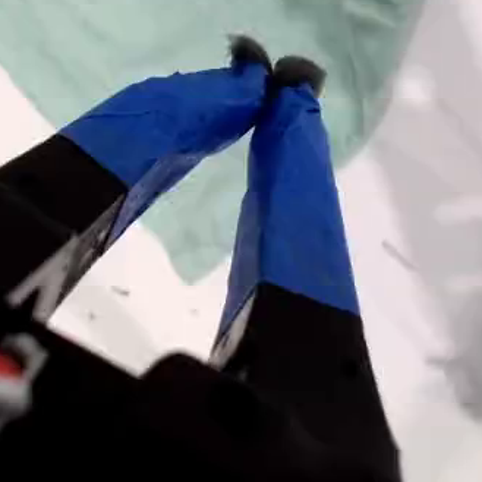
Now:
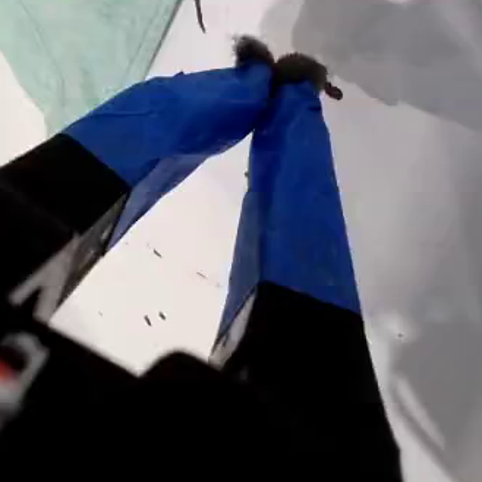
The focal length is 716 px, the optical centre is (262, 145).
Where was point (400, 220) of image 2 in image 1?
[467, 291]
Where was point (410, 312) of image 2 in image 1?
[467, 341]
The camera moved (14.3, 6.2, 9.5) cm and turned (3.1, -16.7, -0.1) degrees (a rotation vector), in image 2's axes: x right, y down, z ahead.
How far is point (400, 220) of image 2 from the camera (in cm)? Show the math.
In image 1: (467, 291)
Lens distortion: small
Without the rotation = (467, 291) rotated by (-3.1, 16.7, 0.1) degrees = (726, 357)
Disparity in x = 726 - 400 = 326 px
Pixels from centre = 726 - 262 = 464 px
Depth = (focal length * move right - pixels from centre * move ahead) / disparity = (716 * 14.3 - 464 * 9.5) / 326 = (10238.8 - 4408) / 326 = 5830.8 / 326 = 17.9 cm
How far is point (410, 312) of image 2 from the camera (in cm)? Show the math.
In image 1: (467, 341)
Lens distortion: small
Without the rotation = (467, 341) rotated by (-3.1, 16.7, 0.1) degrees = (727, 416)
Disparity in x = 727 - 410 = 317 px
Pixels from centre = 727 - 262 = 465 px
Depth = (focal length * move right - pixels from centre * move ahead) / disparity = (716 * 14.3 - 465 * 9.5) / 317 = (10238.8 - 4417.5) / 317 = 5821.3 / 317 = 18.4 cm
